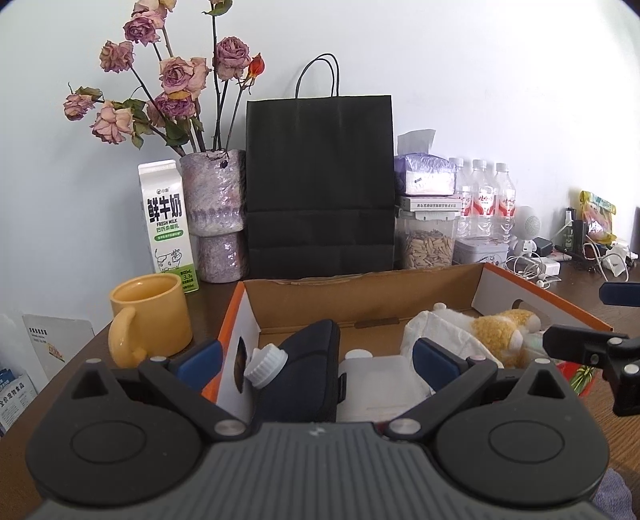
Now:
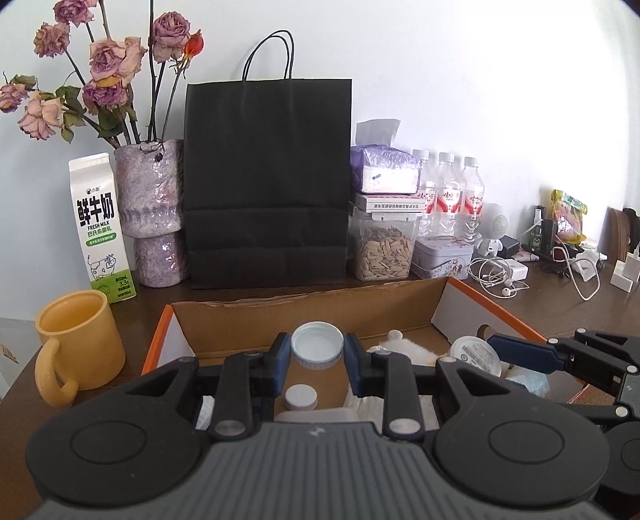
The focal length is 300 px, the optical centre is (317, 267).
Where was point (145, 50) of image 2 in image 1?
[209, 70]
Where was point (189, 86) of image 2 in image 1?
[248, 103]
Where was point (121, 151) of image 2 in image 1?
[188, 158]
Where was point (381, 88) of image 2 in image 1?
[416, 103]
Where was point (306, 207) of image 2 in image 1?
[357, 209]
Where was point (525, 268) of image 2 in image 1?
[557, 264]
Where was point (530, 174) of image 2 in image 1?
[558, 177]
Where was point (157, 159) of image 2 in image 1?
[222, 166]
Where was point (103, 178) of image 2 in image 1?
[172, 181]
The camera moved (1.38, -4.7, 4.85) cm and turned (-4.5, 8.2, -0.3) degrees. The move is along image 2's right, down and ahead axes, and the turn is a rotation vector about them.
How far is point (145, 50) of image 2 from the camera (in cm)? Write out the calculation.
Match in image 1: (209, 70)
Lens distortion: too large to triangulate
Depth by eye ≈ 26.7 cm
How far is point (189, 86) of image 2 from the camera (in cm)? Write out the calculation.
Match in image 1: (248, 103)
Lens distortion: too large to triangulate
Depth by eye ≈ 36.1 cm
